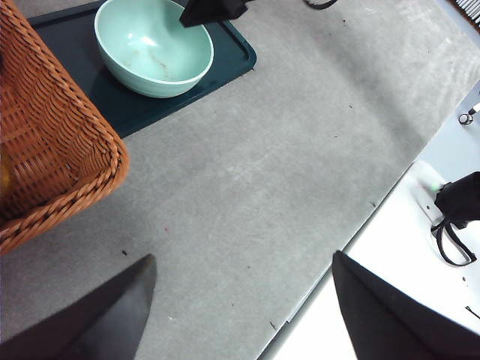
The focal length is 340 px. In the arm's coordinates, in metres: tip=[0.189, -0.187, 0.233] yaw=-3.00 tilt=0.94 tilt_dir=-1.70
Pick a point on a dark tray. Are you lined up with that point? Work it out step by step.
Dark tray: at (65, 30)
Where the gripper would land if lowered straight down: (163, 333)
Error right in the image ≈ -0.147 m
Error up in the image ≈ 0.301 m
Image right, in the arm's axes = (cos(yaw), sin(yaw)) = (cos(-3.00), sin(-3.00)) = (-0.990, -0.141)
Image up, in the arm's axes = (-sin(yaw), cos(yaw)) = (0.141, -0.990)
Move = error right · image right + error up · image up = -0.147 · (-0.990, -0.141) + 0.301 · (0.141, -0.990) = (0.188, -0.277) m
Target = tip + move = (0.189, -0.187) + (0.188, -0.277) = (0.377, -0.464) m
Distance to move = √(0.188² + (-0.277)²) = 0.335 m
Lined up (within 0.02 m)? 0.335 ≥ 0.02, so no
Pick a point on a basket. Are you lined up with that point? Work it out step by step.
Basket: at (69, 157)
Where the gripper would land if lowered straight down: (163, 333)
Error right in the image ≈ -0.105 m
Error up in the image ≈ 0.138 m
Image right, in the arm's axes = (cos(yaw), sin(yaw)) = (cos(-3.00), sin(-3.00)) = (-0.990, -0.141)
Image up, in the arm's axes = (-sin(yaw), cos(yaw)) = (0.141, -0.990)
Move = error right · image right + error up · image up = -0.105 · (-0.990, -0.141) + 0.138 · (0.141, -0.990) = (0.123, -0.122) m
Target = tip + move = (0.189, -0.187) + (0.123, -0.122) = (0.312, -0.309) m
Distance to move = √(0.123² + (-0.122)²) = 0.173 m
Lined up (within 0.02 m)? 0.173 ≥ 0.02, so no
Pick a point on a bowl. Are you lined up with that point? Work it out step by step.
Bowl: at (159, 58)
Where the gripper would land if lowered straight down: (163, 333)
Error right in the image ≈ -0.044 m
Error up in the image ≈ 0.301 m
Image right, in the arm's axes = (cos(yaw), sin(yaw)) = (cos(-3.00), sin(-3.00)) = (-0.990, -0.141)
Image up, in the arm's axes = (-sin(yaw), cos(yaw)) = (0.141, -0.990)
Move = error right · image right + error up · image up = -0.044 · (-0.990, -0.141) + 0.301 · (0.141, -0.990) = (0.086, -0.292) m
Target = tip + move = (0.189, -0.187) + (0.086, -0.292) = (0.275, -0.479) m
Distance to move = √(0.086² + (-0.292)²) = 0.304 m
Lined up (within 0.02 m)? 0.304 ≥ 0.02, so no
